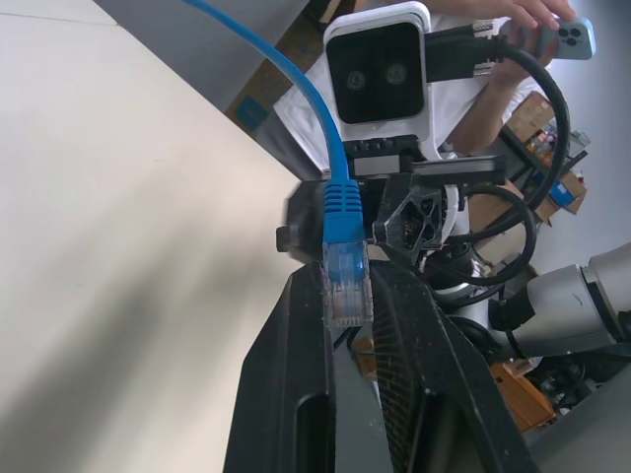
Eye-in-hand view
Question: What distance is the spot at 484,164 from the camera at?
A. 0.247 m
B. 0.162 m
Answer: B

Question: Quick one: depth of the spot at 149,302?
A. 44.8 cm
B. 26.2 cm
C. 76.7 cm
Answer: B

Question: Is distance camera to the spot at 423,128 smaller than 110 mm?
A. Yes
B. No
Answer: B

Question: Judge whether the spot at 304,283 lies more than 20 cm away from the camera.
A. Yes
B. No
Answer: B

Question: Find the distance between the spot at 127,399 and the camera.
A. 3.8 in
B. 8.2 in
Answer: B

